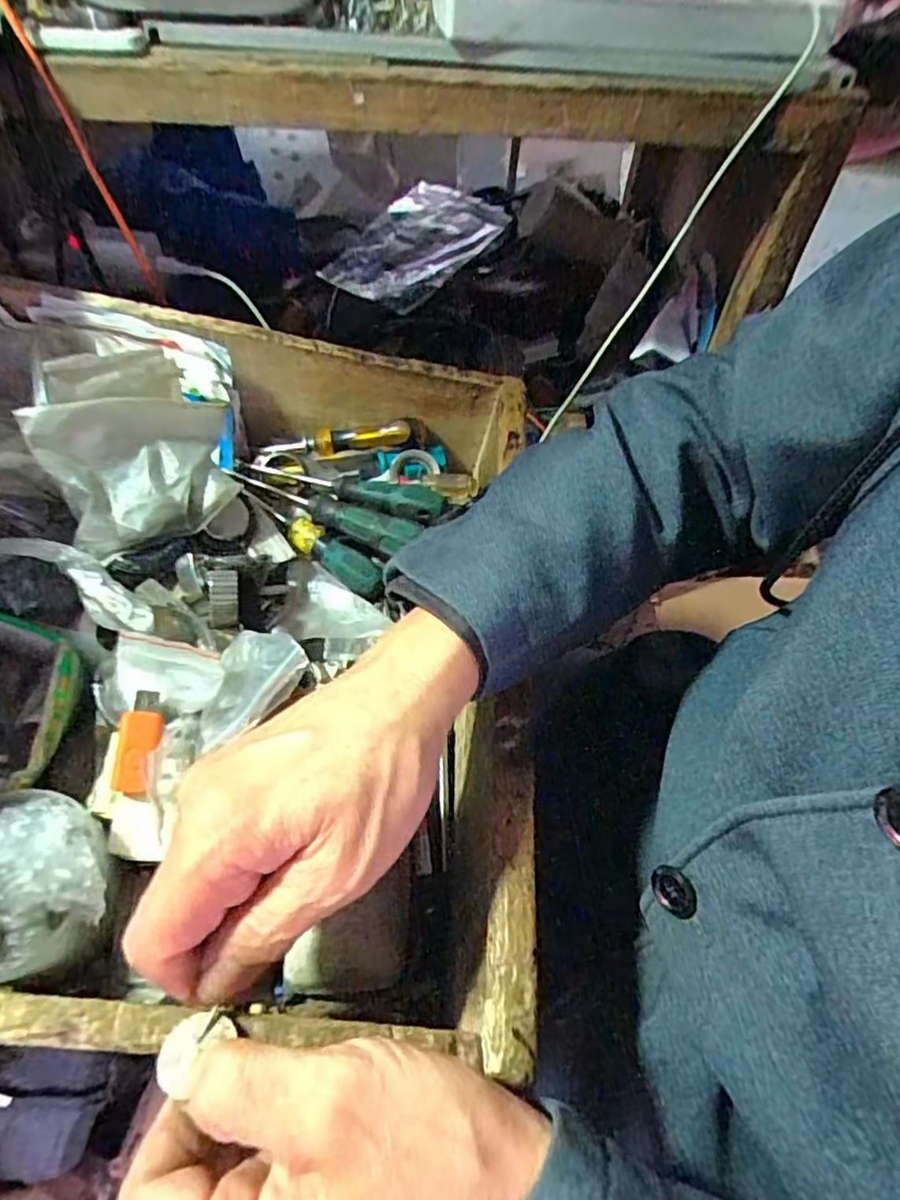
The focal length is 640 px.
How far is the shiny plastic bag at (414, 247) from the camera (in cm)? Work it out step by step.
Edge pixels: (317, 274), (511, 217)
True size ≈ 24.9 cm
Apparent size = √((511 − 317)² + (274 − 217)²) = 202 px
Distance = focal length × true size / apparent size = 640 × 24.9 / 202 = 78.9 cm
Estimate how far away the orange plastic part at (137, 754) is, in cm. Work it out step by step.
Edge pixels: (146, 710), (124, 795)
True size ≈ 4.4 cm
Apparent size = √((146 − 124)² + (795 − 710)²) = 88 px
Distance = focal length × true size / apparent size = 640 × 4.4 / 88 = 32.0 cm
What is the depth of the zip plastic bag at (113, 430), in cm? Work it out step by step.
Edge pixels: (106, 309), (106, 564)
True size ≈ 15.7 cm
Apparent size = 564 − 309 = 255 px
Distance = focal length × true size / apparent size = 640 × 15.7 / 255 = 39.4 cm
